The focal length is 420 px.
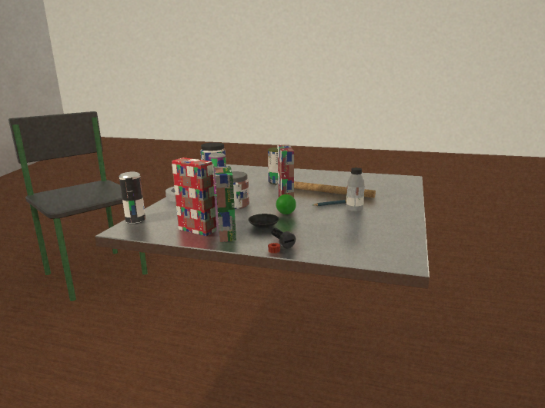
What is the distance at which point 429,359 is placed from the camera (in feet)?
5.265

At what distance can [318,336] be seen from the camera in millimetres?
1760

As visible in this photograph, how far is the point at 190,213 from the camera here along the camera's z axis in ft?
3.481

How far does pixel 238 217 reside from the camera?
3.860ft

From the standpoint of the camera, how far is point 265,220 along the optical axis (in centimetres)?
114.2

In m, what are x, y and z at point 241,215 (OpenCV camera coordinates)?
(-0.089, 0.033, 1.194)

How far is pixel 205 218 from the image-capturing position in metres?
1.040

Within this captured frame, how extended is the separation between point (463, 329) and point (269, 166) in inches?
44.01

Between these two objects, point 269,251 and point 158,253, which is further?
point 158,253

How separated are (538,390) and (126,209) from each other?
1.502 meters

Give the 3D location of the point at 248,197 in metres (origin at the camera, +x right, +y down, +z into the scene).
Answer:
(-0.073, -0.018, 1.259)

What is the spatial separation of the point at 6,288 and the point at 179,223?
1644mm

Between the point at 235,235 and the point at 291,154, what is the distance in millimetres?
314

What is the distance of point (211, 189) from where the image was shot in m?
1.043

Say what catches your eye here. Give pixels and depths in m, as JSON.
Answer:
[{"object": "bottle", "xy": [355, 190], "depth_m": 1.192}, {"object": "box", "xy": [285, 170], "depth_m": 1.205}, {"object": "can", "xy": [132, 197], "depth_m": 1.119}]

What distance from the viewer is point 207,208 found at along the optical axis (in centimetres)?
104.2
